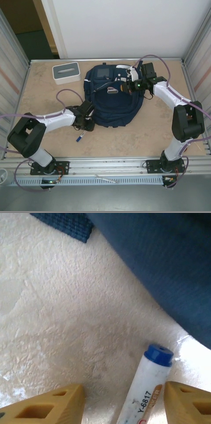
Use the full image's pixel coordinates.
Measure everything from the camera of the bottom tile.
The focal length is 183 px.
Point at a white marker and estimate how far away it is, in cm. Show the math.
Pixel: (141, 395)
Opposite edges: (129, 389), (156, 399)
Size in the image = √((156 − 129)² + (399 − 389)²) = 29 px
Actual size ≈ 1.4 cm
Depth = focal length × actual size ÷ size in the image = 183 × 1.4 ÷ 29 = 8.8 cm
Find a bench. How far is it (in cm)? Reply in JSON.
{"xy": [42, 306], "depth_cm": 8.2}
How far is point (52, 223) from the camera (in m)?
0.075
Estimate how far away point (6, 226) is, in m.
0.074
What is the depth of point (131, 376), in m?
0.094
